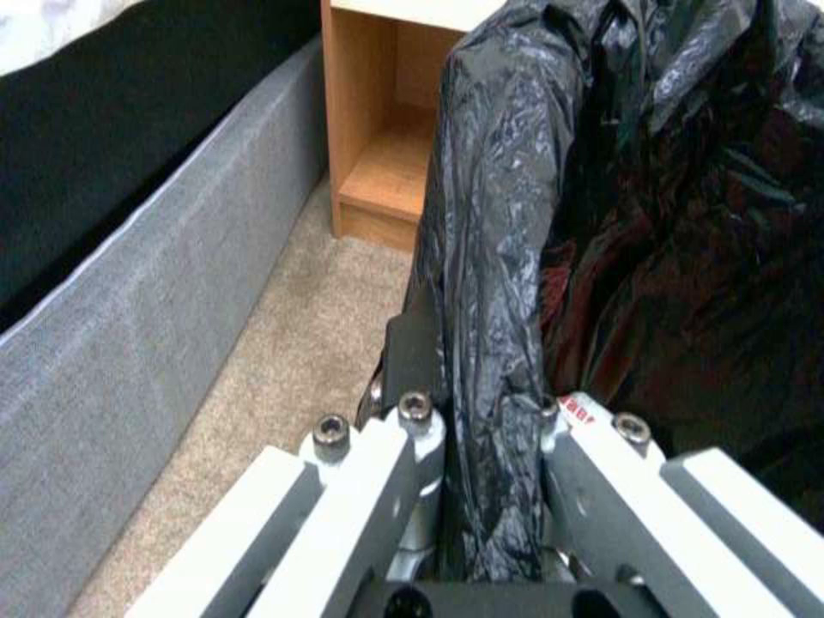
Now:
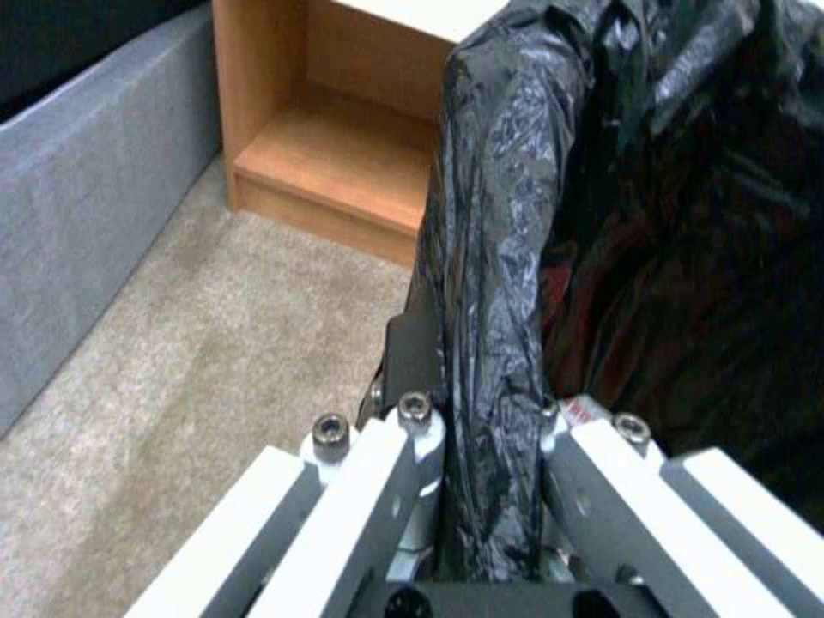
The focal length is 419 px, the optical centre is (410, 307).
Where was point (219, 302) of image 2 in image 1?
[334, 328]
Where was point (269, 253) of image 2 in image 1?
[375, 277]
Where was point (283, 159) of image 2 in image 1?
[383, 183]
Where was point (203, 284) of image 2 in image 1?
[318, 311]
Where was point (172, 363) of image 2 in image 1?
[298, 389]
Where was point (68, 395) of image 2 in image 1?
[214, 421]
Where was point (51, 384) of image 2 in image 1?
[200, 412]
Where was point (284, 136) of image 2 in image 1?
[381, 160]
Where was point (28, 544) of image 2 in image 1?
hidden
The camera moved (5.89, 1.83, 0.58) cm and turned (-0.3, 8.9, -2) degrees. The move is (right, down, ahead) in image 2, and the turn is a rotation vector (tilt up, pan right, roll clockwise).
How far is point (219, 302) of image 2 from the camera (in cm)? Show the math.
In image 1: (334, 328)
Lens distortion: small
Without the rotation = (334, 328) rotated by (0.3, -8.9, 2) degrees = (264, 323)
Disparity in x = 264 - 219 = 45 px
Pixels from centre = 264 - 410 = -146 px
Depth = (focal length * move right - pixels from centre * move ahead) / disparity = (419 * 5.89 - (-146) * 0.58) / 45 = (2467.91 - (-84.68)) / 45 = 2552.59 / 45 = 56.7 cm
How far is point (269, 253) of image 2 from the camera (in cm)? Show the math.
In image 1: (375, 277)
Lens distortion: small, but non-square pixels can throw off triangulation
Depth ≈ 63.5 cm
